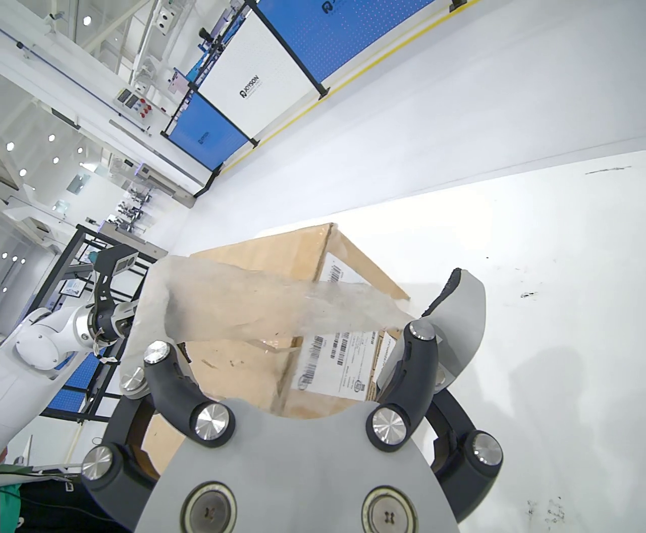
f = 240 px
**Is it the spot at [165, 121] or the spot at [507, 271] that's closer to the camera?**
The spot at [507, 271].

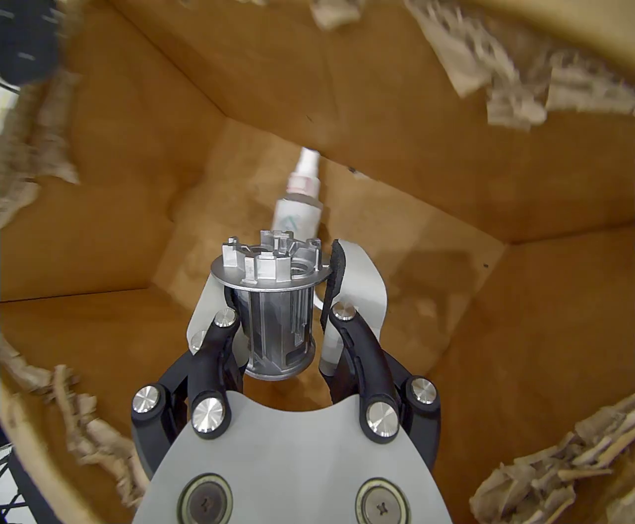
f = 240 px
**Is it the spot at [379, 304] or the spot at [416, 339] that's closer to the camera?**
The spot at [379, 304].

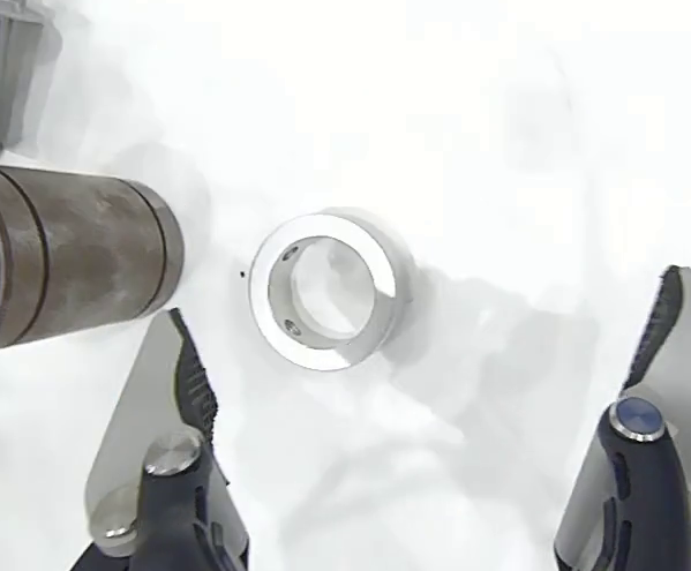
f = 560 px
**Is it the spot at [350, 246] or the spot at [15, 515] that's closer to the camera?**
The spot at [350, 246].

